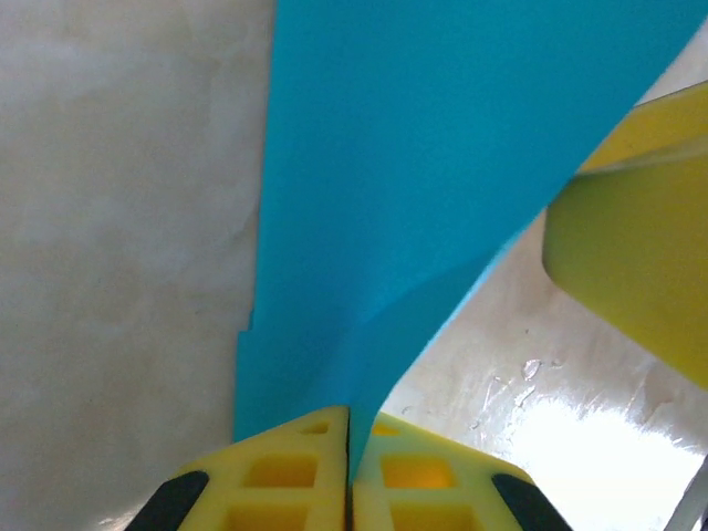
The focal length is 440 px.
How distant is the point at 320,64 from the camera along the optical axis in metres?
0.102

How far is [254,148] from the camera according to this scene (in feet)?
0.325

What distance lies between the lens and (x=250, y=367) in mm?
102

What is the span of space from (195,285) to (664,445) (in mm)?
241

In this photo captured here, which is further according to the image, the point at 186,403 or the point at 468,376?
the point at 468,376

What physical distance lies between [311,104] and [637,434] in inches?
8.23

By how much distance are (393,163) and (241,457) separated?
0.254 feet

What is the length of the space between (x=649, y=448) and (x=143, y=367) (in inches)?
9.13

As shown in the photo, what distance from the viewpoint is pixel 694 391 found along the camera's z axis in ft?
0.742

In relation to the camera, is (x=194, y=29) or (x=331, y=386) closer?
(x=194, y=29)

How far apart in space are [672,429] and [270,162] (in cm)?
24.1

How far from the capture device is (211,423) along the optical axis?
0.327 ft

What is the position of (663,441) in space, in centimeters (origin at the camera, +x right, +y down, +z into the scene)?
(15.7, 8.6, 21.4)

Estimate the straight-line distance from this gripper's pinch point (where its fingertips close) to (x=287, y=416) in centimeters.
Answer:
2.1

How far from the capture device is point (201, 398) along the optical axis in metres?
0.098

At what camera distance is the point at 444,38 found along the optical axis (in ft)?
0.361

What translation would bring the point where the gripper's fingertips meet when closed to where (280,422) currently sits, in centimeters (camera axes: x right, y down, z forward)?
(-1.7, 0.3, 1.3)

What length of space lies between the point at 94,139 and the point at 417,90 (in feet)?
0.246

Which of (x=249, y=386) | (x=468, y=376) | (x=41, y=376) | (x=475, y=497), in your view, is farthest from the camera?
(x=468, y=376)

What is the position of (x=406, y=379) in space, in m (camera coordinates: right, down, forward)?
(0.017, 0.032, 0.127)

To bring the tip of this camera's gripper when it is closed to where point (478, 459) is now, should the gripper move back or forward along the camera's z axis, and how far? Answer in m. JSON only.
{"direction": "back", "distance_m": 0.026}

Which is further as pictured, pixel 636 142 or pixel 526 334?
pixel 526 334

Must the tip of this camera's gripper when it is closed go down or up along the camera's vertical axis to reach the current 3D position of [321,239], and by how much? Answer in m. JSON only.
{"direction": "up", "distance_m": 0.042}

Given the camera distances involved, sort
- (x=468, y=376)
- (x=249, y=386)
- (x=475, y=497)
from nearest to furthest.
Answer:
1. (x=475, y=497)
2. (x=249, y=386)
3. (x=468, y=376)

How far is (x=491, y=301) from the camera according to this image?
143mm

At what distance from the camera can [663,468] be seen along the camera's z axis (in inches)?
8.50

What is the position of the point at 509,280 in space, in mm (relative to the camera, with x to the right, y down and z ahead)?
(55, 4, 147)
